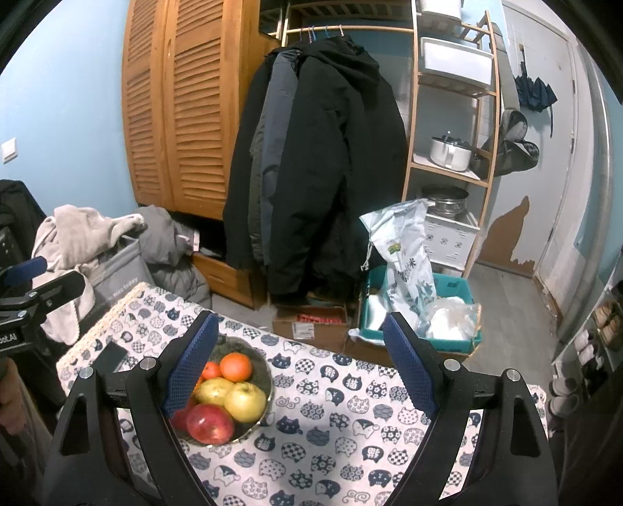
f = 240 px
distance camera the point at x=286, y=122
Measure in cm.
Approximately 55.4 centimetres.
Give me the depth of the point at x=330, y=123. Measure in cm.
Its depth is about 53.3 centimetres.
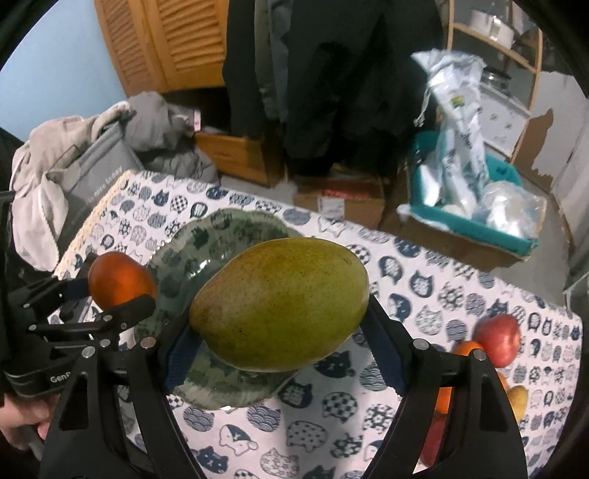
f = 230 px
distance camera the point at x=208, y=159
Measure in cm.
Approximately 85.4 centimetres.
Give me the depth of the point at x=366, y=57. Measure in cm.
Its depth is about 31.3 centimetres.
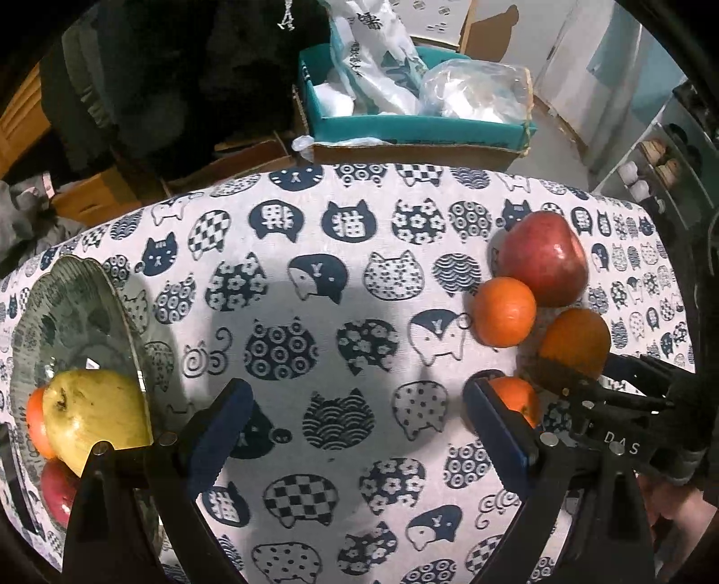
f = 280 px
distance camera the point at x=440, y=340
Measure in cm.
Approximately 17.2 centimetres.
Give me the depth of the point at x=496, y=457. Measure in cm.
Its depth is about 7.6 centimetres.
